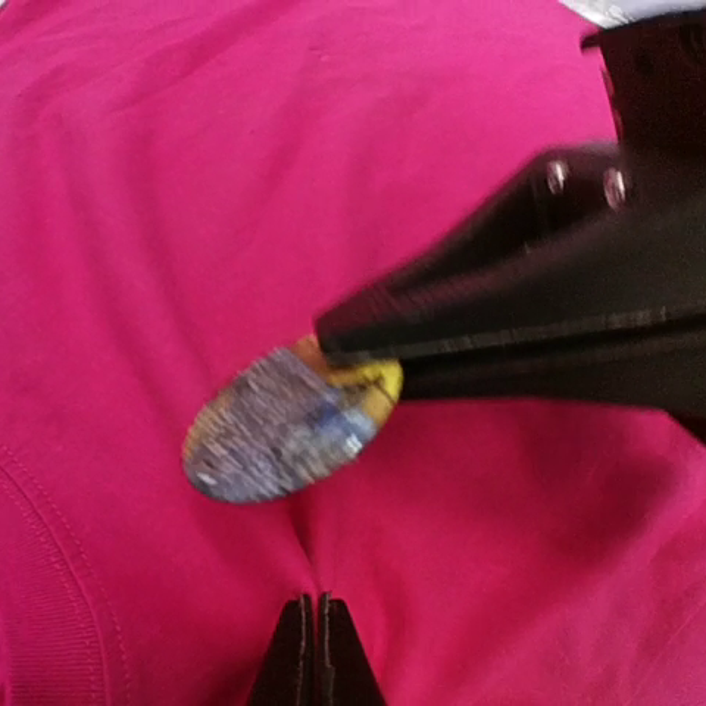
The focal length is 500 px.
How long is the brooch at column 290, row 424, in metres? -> 0.040 metres or so.
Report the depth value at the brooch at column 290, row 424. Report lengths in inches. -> 3.3 inches.
